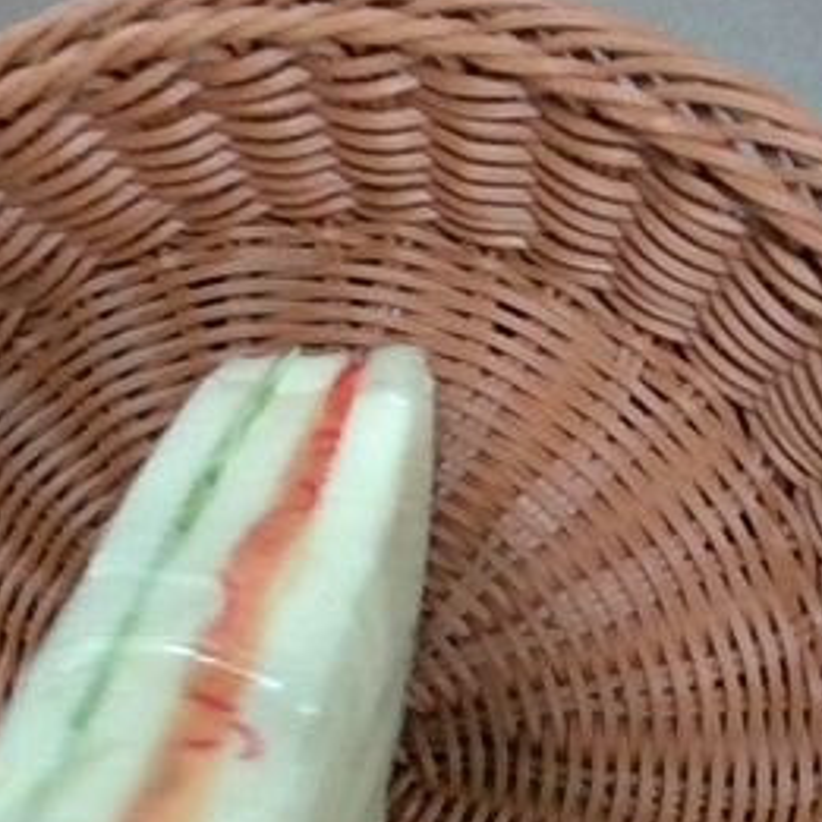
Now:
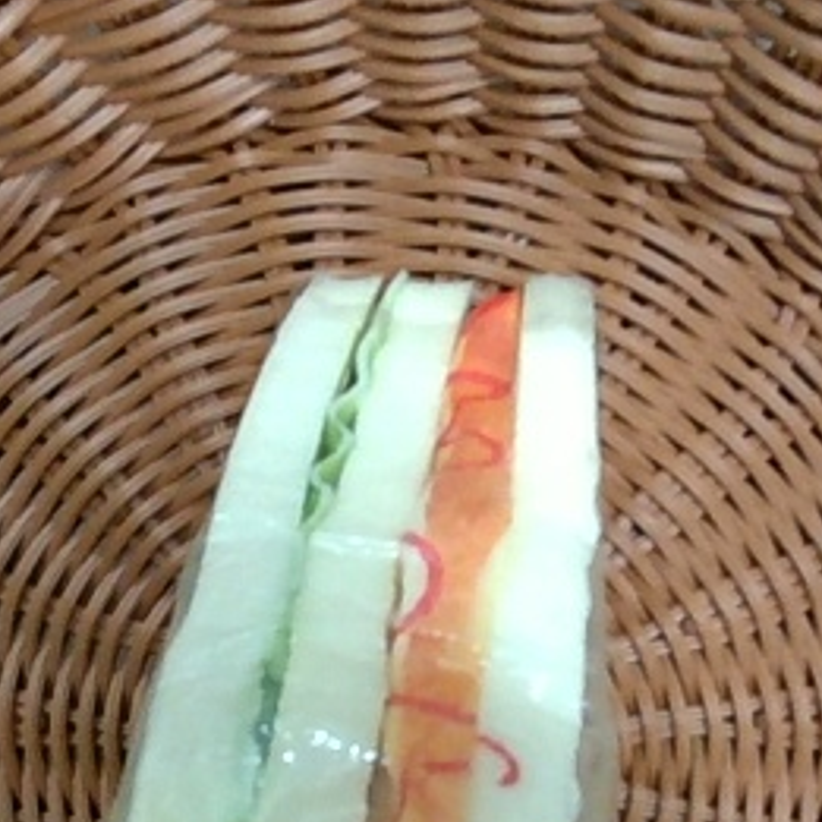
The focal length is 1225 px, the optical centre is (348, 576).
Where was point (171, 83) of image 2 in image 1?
[96, 213]
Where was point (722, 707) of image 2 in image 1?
[588, 686]
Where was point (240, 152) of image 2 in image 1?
[164, 256]
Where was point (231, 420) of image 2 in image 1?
hidden
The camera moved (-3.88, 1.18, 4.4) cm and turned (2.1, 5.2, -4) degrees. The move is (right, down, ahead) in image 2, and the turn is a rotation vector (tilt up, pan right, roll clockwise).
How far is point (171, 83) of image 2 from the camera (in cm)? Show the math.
In image 1: (96, 213)
Lens distortion: small
Without the rotation = (96, 213) rotated by (-2.1, -5.2, 4) degrees = (6, 233)
Disparity in x = 6 - 171 = -165 px
Pixels from centre = 6 - 348 = -342 px
Depth = (focal length * move right - pixels from centre * move ahead) / disparity = (1225 * (-3.88) - (-342) * 4.4) / (-165) = (-4753 - (-1504.8)) / (-165) = -3248.2 / (-165) = 19.7 cm
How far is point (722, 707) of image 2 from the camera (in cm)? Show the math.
In image 1: (588, 686)
Lens distortion: small
Without the rotation = (588, 686) rotated by (-2.1, -5.2, 4) degrees = (465, 742)
Disparity in x = 465 - 722 = -257 px
Pixels from centre = 465 - 348 = 117 px
Depth = (focal length * move right - pixels from centre * move ahead) / disparity = (1225 * (-3.88) - 117 * 4.4) / (-257) = (-4753 - 514.8) / (-257) = -5267.8 / (-257) = 20.5 cm
